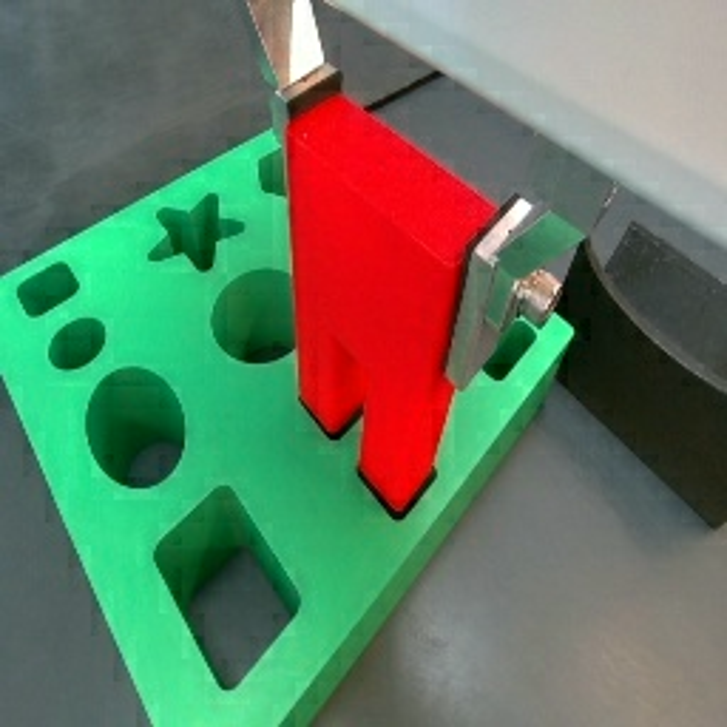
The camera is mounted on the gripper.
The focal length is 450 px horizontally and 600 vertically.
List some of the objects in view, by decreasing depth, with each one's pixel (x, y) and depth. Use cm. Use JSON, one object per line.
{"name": "black curved plastic part", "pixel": [646, 356], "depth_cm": 23.5}
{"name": "green shape sorting board", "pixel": [149, 362], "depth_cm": 21.7}

